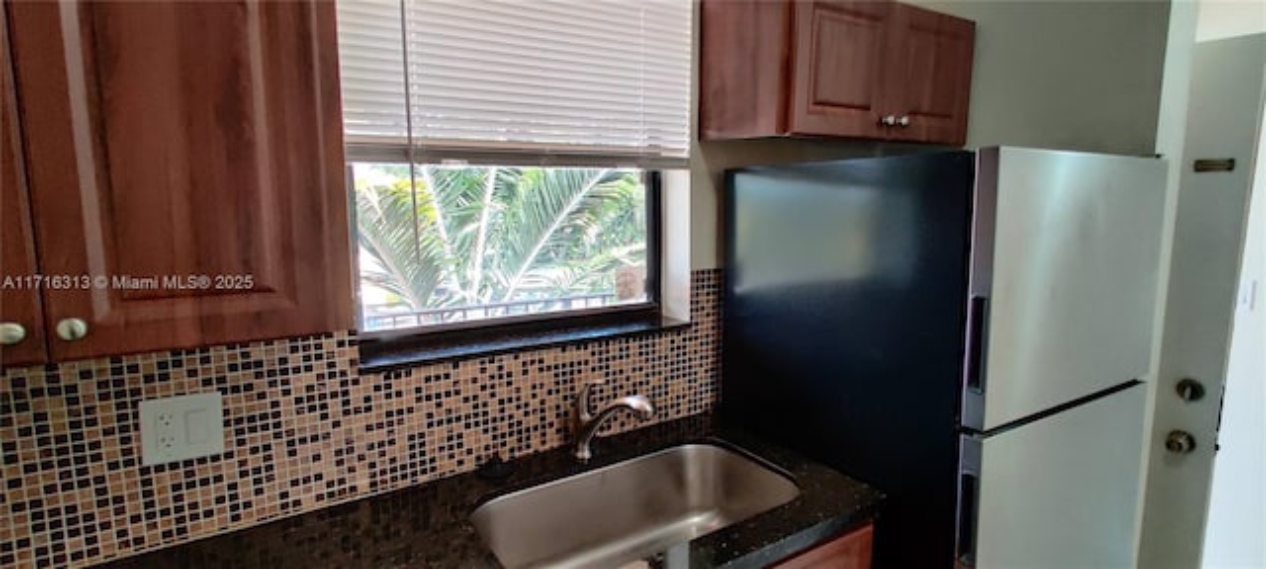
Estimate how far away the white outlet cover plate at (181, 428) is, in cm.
112.2
